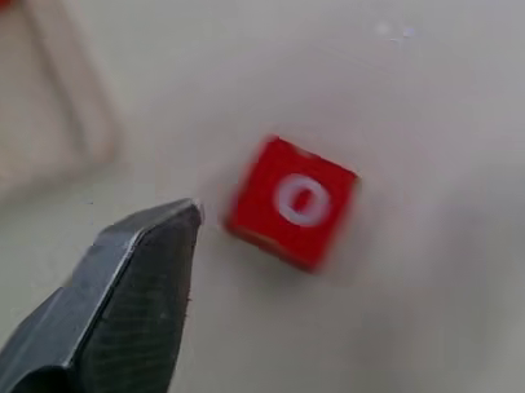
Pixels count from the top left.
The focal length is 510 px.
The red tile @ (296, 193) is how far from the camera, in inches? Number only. 5.6
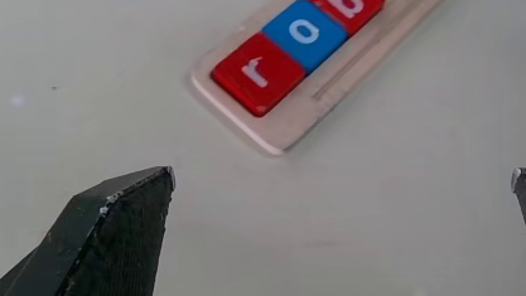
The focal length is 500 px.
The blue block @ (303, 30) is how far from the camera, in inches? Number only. 9.3
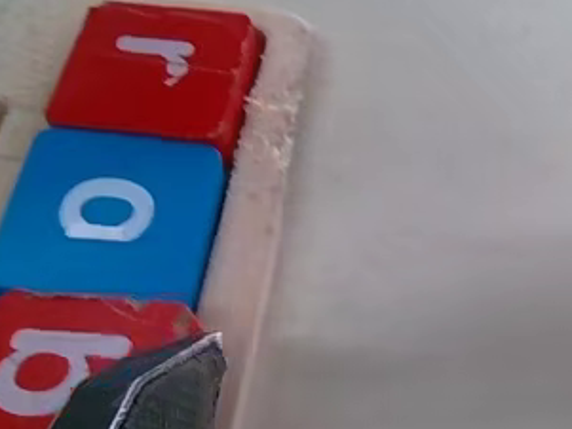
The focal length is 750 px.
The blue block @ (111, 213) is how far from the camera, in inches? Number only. 4.7
